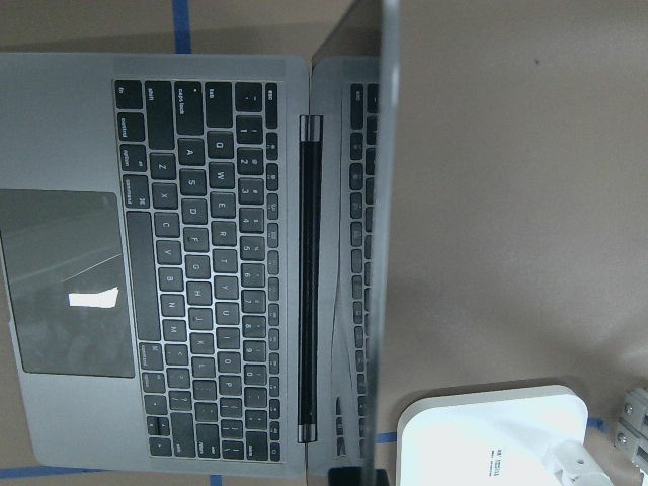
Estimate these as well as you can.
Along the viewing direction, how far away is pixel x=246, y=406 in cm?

Approximately 35.6 centimeters.

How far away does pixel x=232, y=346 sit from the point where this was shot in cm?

Approximately 34.1 centimeters.

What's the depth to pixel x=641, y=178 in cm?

Approximately 36.2 centimeters.

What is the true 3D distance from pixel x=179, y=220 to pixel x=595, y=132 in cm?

Approximately 30.7 centimeters.

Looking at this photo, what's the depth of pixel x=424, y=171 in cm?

Approximately 34.1 centimeters.

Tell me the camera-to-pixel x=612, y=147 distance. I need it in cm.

Approximately 35.2 centimeters.

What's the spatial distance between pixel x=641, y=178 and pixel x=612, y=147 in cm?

Approximately 3.8 centimeters.

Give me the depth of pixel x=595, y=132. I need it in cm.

Approximately 34.8 centimeters.

